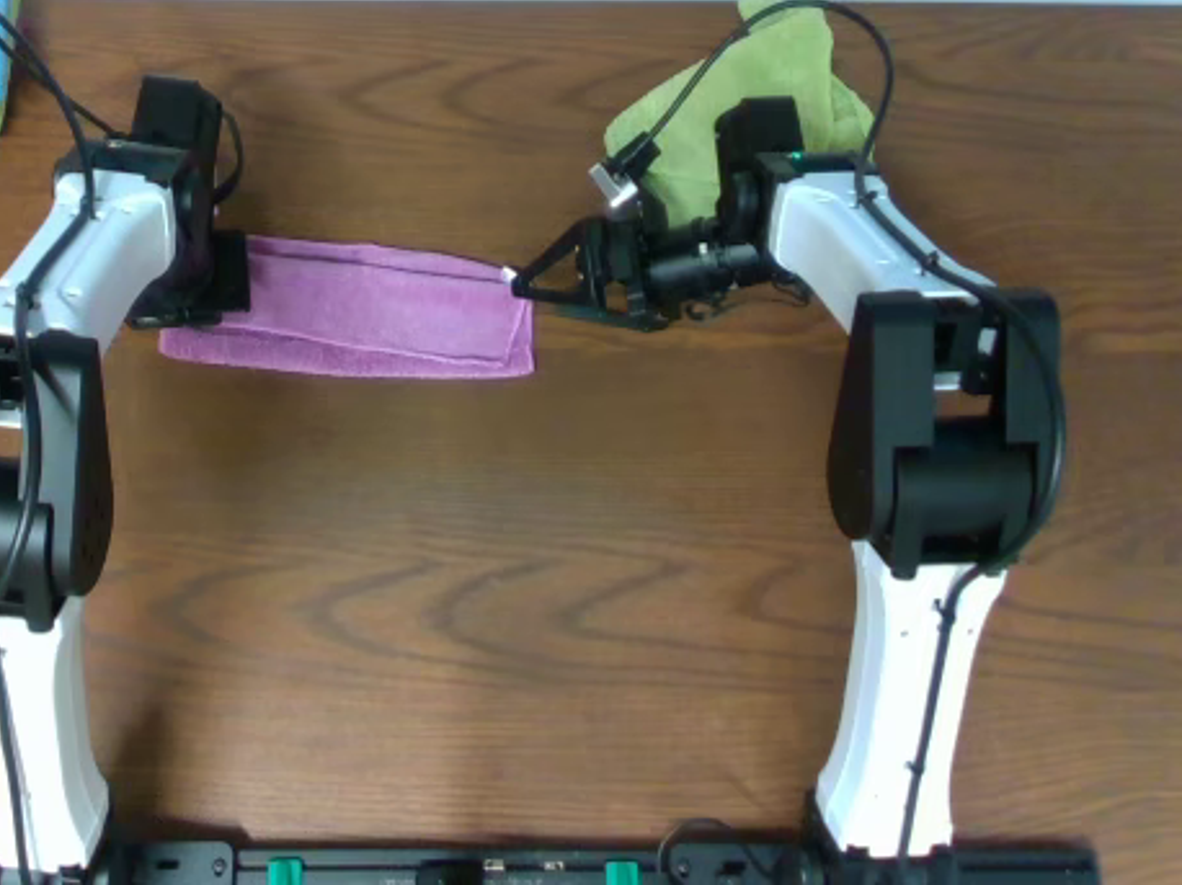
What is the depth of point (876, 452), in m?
0.571
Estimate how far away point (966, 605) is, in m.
0.604
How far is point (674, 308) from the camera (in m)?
0.912
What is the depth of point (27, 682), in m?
0.587
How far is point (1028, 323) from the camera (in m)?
0.567
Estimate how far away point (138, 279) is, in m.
0.661
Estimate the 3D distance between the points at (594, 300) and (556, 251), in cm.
5.4
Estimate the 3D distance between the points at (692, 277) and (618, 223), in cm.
6.7
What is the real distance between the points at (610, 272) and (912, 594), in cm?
33.1
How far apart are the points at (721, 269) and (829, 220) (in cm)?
16.0
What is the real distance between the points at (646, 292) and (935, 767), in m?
0.364
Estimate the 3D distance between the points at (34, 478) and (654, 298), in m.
0.492
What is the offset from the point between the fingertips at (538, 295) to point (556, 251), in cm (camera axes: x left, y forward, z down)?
-0.7, -6.8, -2.5
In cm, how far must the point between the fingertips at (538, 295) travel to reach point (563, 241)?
8.0
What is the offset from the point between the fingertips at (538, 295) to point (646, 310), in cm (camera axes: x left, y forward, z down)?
-7.8, -4.2, 1.6
